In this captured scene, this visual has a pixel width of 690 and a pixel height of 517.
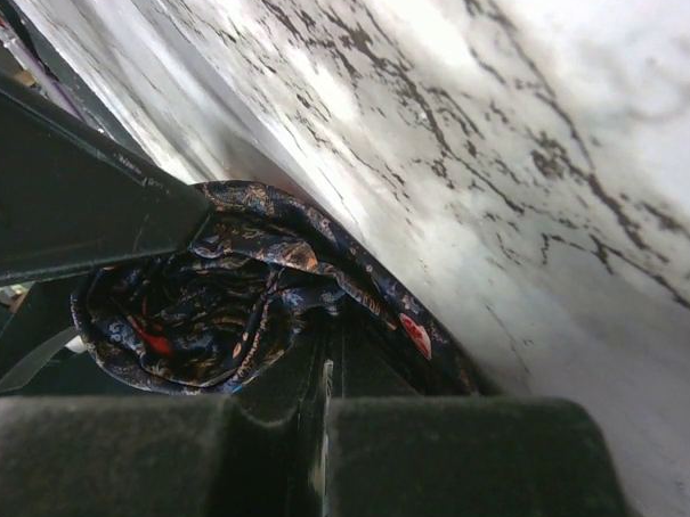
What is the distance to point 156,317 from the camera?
0.421ft

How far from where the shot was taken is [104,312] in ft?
0.41

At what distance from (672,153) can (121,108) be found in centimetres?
27.5

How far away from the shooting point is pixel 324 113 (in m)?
0.07

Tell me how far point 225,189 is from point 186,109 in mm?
42

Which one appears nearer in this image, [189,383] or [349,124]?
[349,124]

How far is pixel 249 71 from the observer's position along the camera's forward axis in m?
0.09

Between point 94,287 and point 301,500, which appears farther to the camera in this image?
point 94,287

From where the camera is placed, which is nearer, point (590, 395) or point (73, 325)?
point (590, 395)

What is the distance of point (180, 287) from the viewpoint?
5.15 inches

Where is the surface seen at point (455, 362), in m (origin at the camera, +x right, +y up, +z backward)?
(0.024, -0.023, -0.097)

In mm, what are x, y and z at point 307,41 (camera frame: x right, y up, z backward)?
(-5, 30, -62)

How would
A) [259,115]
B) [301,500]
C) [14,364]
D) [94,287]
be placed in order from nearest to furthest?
[301,500]
[259,115]
[94,287]
[14,364]

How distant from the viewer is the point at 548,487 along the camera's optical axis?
0.097ft

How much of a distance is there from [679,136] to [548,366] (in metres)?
0.05

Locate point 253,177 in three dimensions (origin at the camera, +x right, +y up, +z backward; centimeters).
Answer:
(-2.7, 2.4, -13.2)

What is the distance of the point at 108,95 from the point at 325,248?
213mm

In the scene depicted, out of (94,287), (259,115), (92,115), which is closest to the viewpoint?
(259,115)

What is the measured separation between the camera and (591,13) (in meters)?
0.03

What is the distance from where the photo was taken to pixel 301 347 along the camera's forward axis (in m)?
0.11

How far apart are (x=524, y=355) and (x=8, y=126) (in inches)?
4.05

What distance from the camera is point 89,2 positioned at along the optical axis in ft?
0.47

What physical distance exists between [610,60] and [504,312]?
0.04 meters
